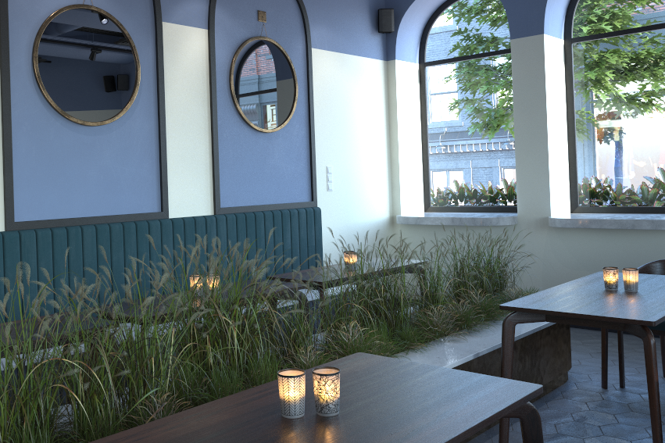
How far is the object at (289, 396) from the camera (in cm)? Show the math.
Endpoints: (291, 368), (293, 418)
True size ≈ 14.0 cm
Size in the image = sqrt((293 - 291)^2 + (418 - 368)^2) = 50 px
Focal length ≈ 690 px
Depth = focal length * true size / size in the image = 690 * 14.0 / 50 = 193.2 cm
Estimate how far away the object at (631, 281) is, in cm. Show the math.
Endpoints: (630, 267), (630, 292)
True size ≈ 13.4 cm
Size in the image = 292 - 267 = 25 px
Depth = focal length * true size / size in the image = 690 * 13.4 / 25 = 369.8 cm
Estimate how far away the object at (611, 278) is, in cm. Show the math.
Endpoints: (610, 266), (610, 290)
True size ≈ 12.7 cm
Size in the image = 290 - 266 = 24 px
Depth = focal length * true size / size in the image = 690 * 12.7 / 24 = 365.1 cm
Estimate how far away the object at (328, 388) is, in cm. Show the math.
Endpoints: (326, 367), (326, 416)
True size ≈ 13.9 cm
Size in the image = 416 - 367 = 49 px
Depth = focal length * true size / size in the image = 690 * 13.9 / 49 = 195.7 cm
